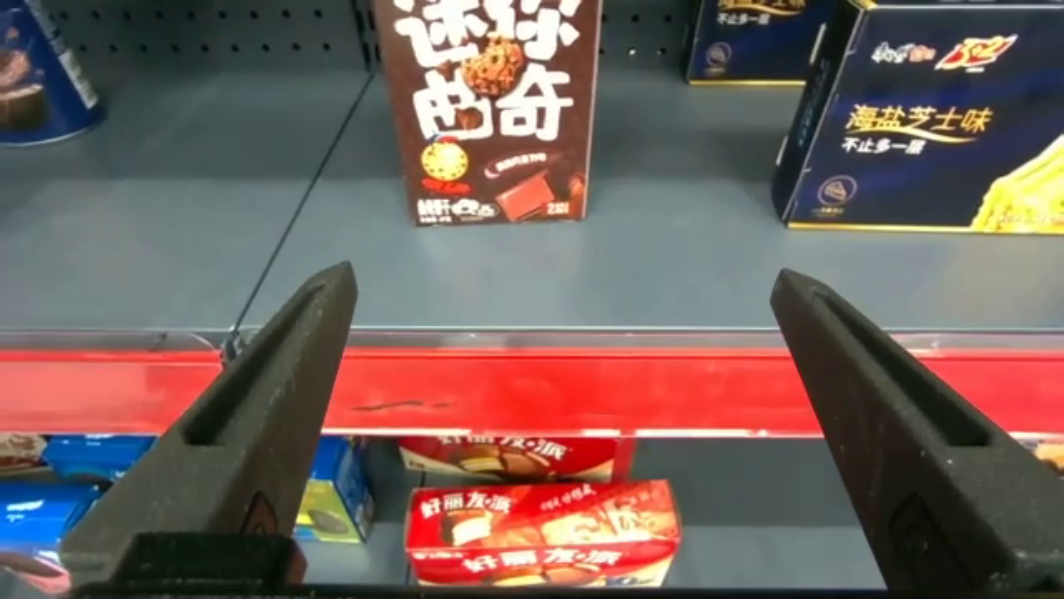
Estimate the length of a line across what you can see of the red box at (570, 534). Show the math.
Physical span ~ 24.3 cm
Edges: (406, 534), (680, 534)
Apparent span = 680 - 406 = 274 px
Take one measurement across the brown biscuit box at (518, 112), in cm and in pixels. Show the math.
Physical span ~ 8.9 cm
Edges: (394, 112), (591, 112)
Apparent span = 591 - 394 = 197 px
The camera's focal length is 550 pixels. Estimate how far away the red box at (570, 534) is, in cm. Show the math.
Depth = focal length * physical span / apparent span = 550 * 24.3 / 274 = 48.8 cm
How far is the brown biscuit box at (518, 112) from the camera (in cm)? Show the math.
Depth = focal length * physical span / apparent span = 550 * 8.9 / 197 = 24.8 cm
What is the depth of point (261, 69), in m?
0.437
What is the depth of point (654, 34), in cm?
43.9
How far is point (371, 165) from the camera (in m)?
0.333
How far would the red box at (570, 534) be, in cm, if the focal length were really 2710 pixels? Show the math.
Depth = focal length * physical span / apparent span = 2710 * 24.3 / 274 = 240.3 cm
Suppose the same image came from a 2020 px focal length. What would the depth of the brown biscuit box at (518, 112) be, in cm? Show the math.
Depth = focal length * physical span / apparent span = 2020 * 8.9 / 197 = 91.3 cm
